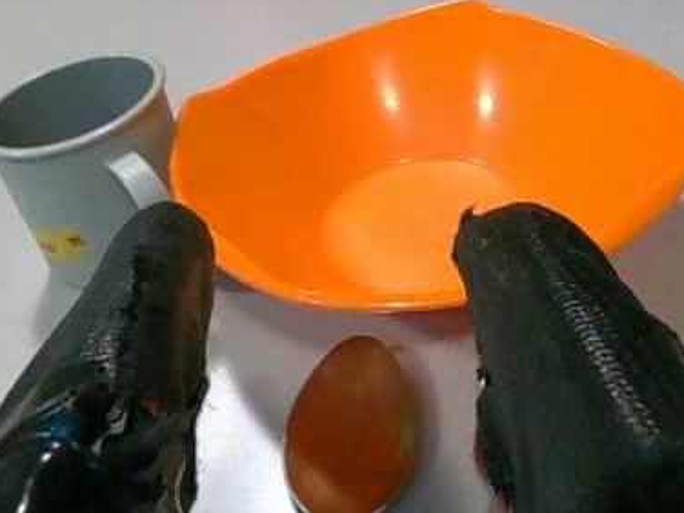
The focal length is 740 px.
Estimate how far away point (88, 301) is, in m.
0.07
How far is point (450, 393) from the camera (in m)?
0.24
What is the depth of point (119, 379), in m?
0.07
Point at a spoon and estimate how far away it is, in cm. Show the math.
Position in the image: (352, 435)
Opposite edges: (284, 468), (419, 468)
Apparent span = 419 - 284 = 135 px
Physical span ≈ 4.1 cm
Distance = focal length × physical span / apparent span = 740 × 4.1 / 135 = 22.5 cm
